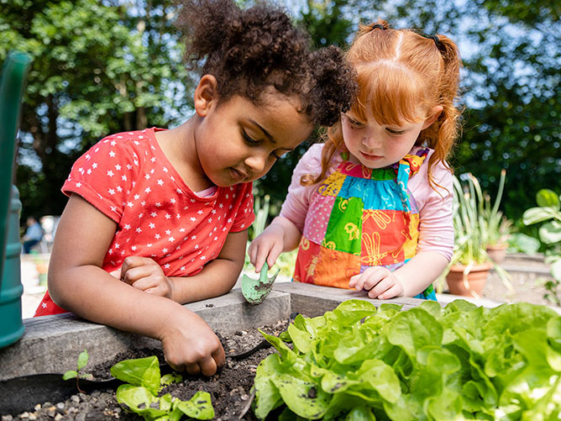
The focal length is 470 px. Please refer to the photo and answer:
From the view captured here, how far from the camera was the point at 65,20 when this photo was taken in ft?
32.8

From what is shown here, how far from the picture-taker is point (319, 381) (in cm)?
77

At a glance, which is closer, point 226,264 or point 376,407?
point 376,407

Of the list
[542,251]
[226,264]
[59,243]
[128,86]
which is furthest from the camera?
[128,86]

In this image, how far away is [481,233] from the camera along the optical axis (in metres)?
4.14

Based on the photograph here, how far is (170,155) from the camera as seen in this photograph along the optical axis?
4.29 ft

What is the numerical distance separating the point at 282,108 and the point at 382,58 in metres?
0.58

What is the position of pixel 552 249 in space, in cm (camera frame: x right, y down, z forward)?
(360, 51, 606)

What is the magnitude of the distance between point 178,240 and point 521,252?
5830mm

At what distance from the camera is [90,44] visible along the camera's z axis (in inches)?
409

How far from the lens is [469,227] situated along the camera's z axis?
3.94 meters

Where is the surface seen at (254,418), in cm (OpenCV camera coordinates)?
(-5, 38, 85)

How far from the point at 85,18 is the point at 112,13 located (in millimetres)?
563

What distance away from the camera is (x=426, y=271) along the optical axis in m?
1.57

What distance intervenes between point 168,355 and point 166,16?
42.2ft

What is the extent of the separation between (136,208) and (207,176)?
246 mm

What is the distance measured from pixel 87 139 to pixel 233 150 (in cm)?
1417

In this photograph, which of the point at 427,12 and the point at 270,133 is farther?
the point at 427,12

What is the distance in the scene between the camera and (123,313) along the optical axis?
102 cm

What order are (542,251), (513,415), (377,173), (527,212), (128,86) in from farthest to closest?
1. (128,86)
2. (542,251)
3. (527,212)
4. (377,173)
5. (513,415)

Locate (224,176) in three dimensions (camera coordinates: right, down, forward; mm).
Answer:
(-148, -89, 1244)

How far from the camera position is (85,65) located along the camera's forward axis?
11.0 meters

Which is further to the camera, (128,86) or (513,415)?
(128,86)
